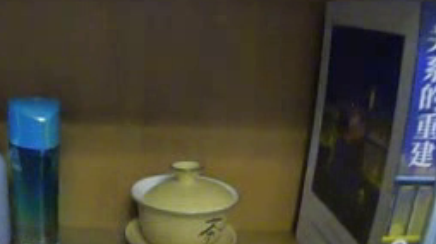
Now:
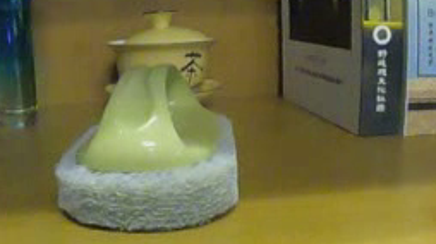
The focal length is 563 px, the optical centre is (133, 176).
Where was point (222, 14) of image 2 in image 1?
[250, 157]
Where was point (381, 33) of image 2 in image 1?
out of view
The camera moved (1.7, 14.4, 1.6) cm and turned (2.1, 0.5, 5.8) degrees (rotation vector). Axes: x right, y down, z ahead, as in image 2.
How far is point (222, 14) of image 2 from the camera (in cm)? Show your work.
Same point in image 1: (250, 157)
Lens distortion: too large to triangulate
Depth ≈ 47.8 cm
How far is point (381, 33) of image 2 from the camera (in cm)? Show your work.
Same point in image 1: out of view, so can't triangulate
Depth ≈ 31.4 cm
